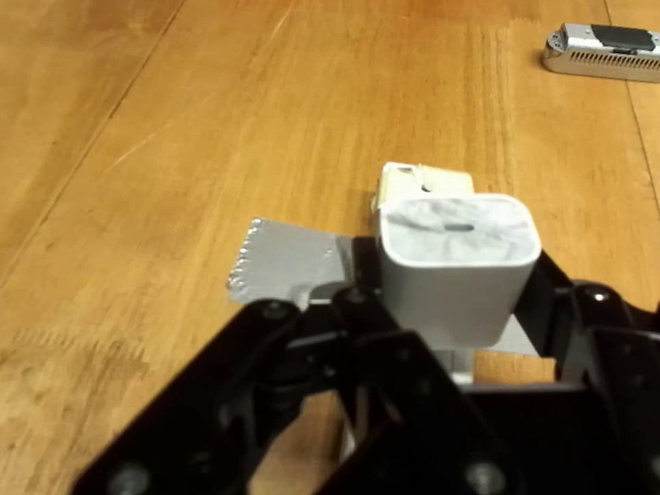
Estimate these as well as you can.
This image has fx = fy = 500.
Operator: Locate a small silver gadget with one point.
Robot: <619, 62>
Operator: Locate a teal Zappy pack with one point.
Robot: not found
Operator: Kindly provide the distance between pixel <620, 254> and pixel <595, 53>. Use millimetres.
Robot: ~147mm
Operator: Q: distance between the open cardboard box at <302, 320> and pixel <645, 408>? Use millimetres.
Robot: not found
